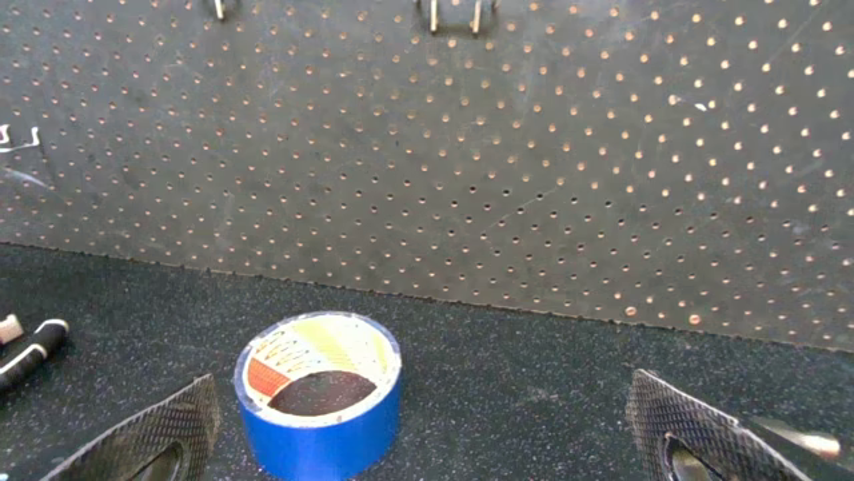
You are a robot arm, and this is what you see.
the tape roll at x=318, y=365 left/right of gripper - Left.
the pegboard at x=579, y=162 lateral side relative to the gripper - Right.
jaw tips to the pegboard at x=579, y=162 forward along the gripper's axis - 23.5 cm.
camera range to the tape roll at x=318, y=365 - 29.9 cm.
